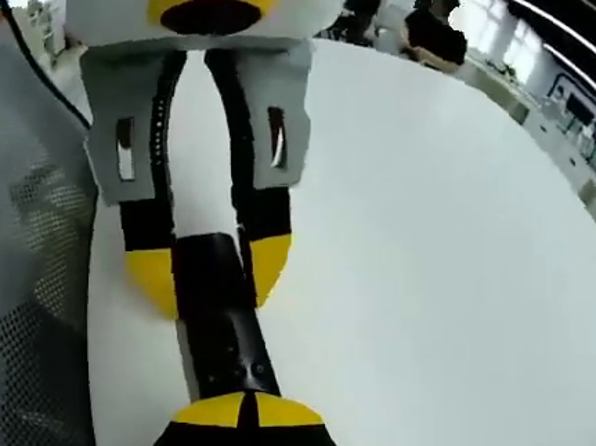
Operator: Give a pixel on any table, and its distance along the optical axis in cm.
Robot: 465,312, 19.9 cm
